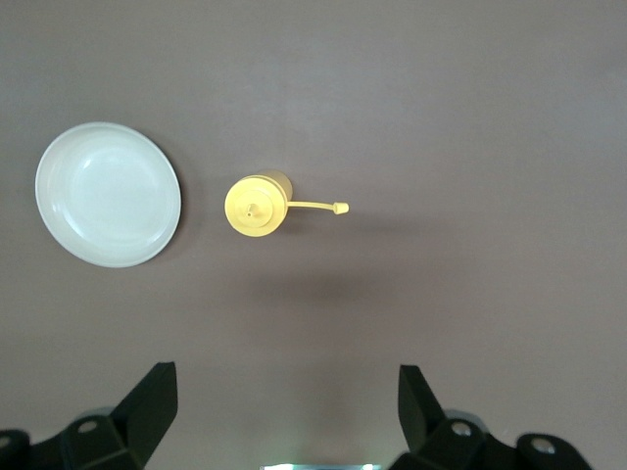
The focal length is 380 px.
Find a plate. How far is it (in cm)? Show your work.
Location: (108, 191)
Edge pixels: (35, 194), (179, 194)
Size in pixels = 179 - 35 = 144 px
Actual size ~ 19.8 cm
Distance from the camera = focal length * actual size / size in pixels = 380 * 19.8 / 144 = 52.2 cm
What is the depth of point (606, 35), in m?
0.510
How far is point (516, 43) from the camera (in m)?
0.510
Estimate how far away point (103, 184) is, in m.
0.537
